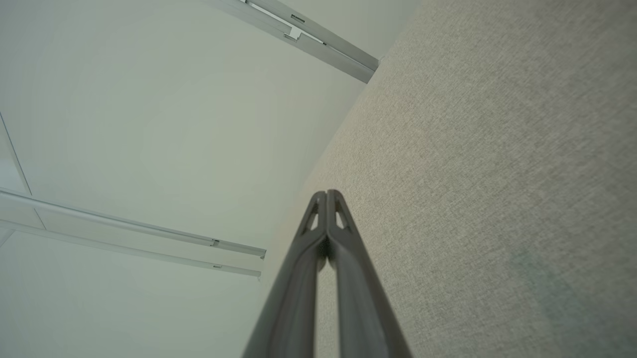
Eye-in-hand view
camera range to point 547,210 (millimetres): 123
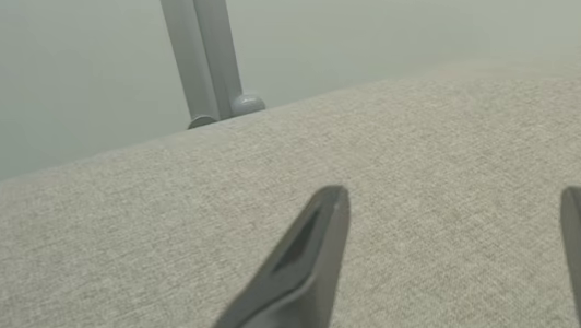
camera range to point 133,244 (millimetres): 231
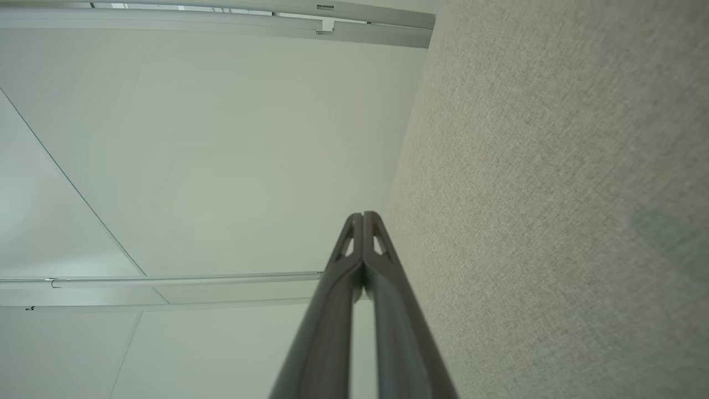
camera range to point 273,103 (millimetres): 717
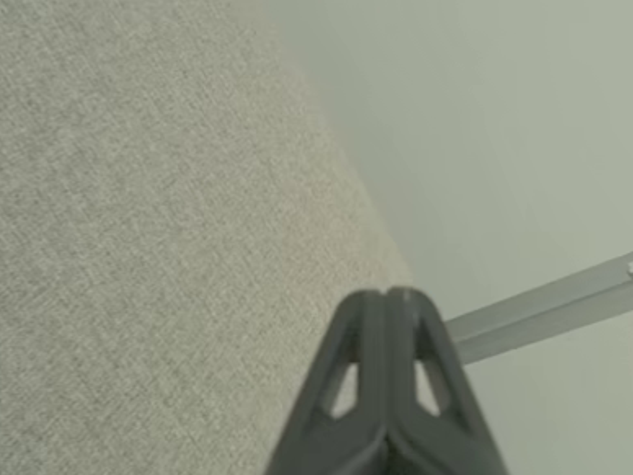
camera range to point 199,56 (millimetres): 368
